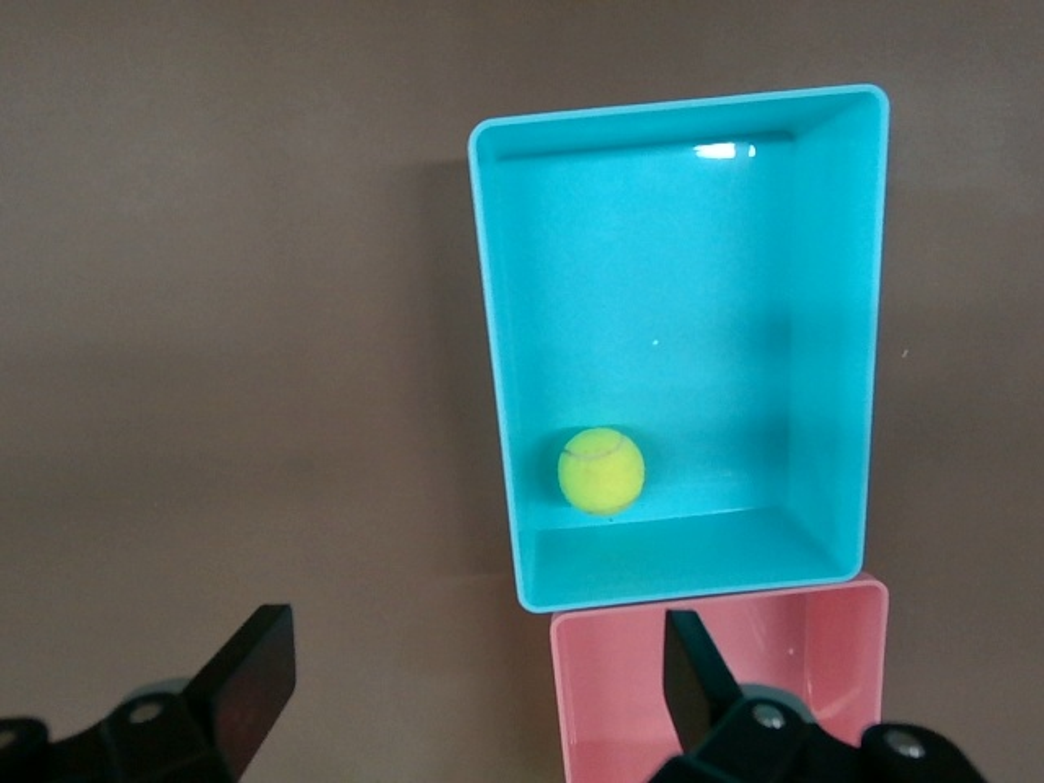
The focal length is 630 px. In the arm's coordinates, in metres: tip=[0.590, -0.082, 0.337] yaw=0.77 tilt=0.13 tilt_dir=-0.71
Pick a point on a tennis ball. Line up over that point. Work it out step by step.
Tennis ball: at (601, 470)
Going straight down, the gripper lands at: (500, 396)
Offset right in the picture ~ 0.071 m
Offset up in the picture ~ -0.069 m
Picture right, in the arm's axes = (cos(yaw), sin(yaw)) = (cos(0.77), sin(0.77)) = (0.718, 0.696)
Picture up, in the arm's axes = (-sin(yaw), cos(yaw)) = (-0.696, 0.718)
Move = offset right * picture right + offset up * picture up = 0.071 * (0.718, 0.696) + (-0.069) * (-0.696, 0.718) = (0.099, 0.000) m
Target = tip + move = (0.590, -0.082) + (0.099, 0.000) = (0.689, -0.082) m
Distance to move = sqrt(0.099**2 + 0.000**2) = 0.099 m
Lined up before moving (within 0.02 m)? 0.099 >= 0.02, so no
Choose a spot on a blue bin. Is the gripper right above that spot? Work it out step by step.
Blue bin: at (685, 294)
Going straight down, the gripper lands at: (500, 396)
Offset right in the picture ~ 0.142 m
Offset up in the picture ~ 0.053 m
Picture right, in the arm's axes = (cos(yaw), sin(yaw)) = (cos(0.77), sin(0.77)) = (0.718, 0.696)
Picture up, in the arm's axes = (-sin(yaw), cos(yaw)) = (-0.696, 0.718)
Move = offset right * picture right + offset up * picture up = 0.142 * (0.718, 0.696) + 0.053 * (-0.696, 0.718) = (0.065, 0.137) m
Target = tip + move = (0.590, -0.082) + (0.065, 0.137) = (0.655, 0.055) m
Distance to move = sqrt(0.065**2 + 0.137**2) = 0.152 m
Lined up (within 0.02 m)? 0.152 >= 0.02, so no
